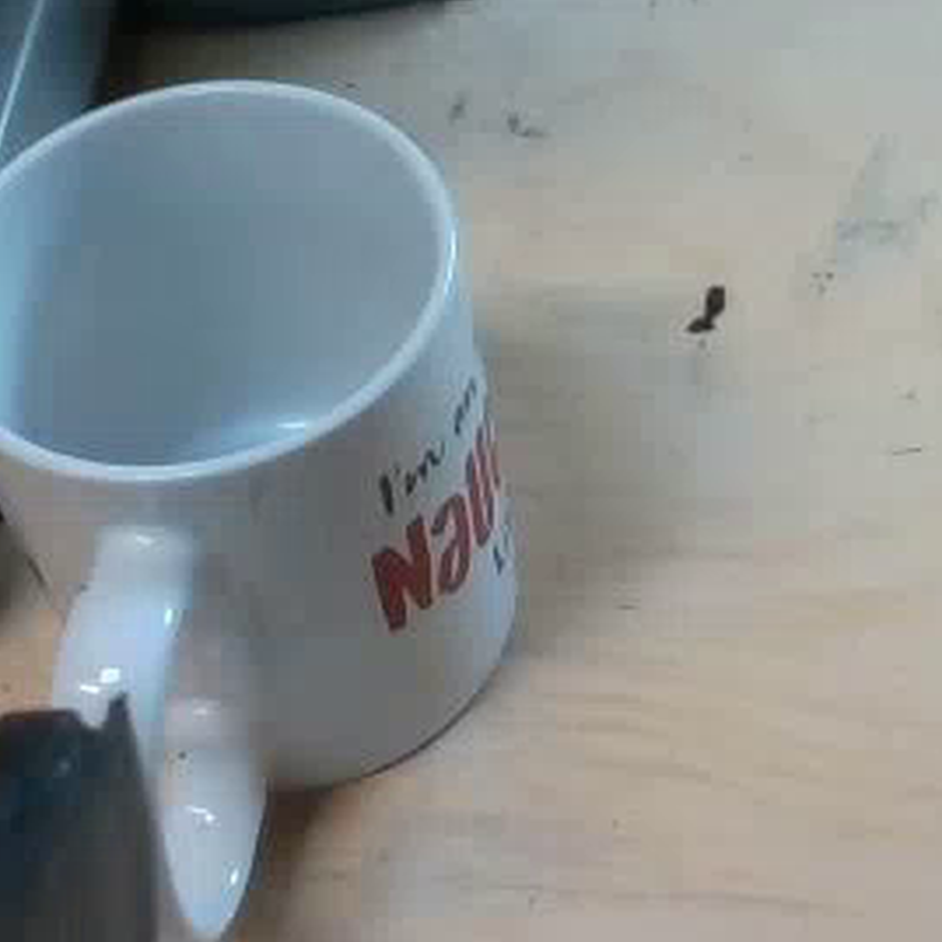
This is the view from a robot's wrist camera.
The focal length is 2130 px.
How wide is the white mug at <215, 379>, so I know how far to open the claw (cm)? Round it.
7 cm
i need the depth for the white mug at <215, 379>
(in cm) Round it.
40 cm
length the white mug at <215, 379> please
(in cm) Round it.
12 cm
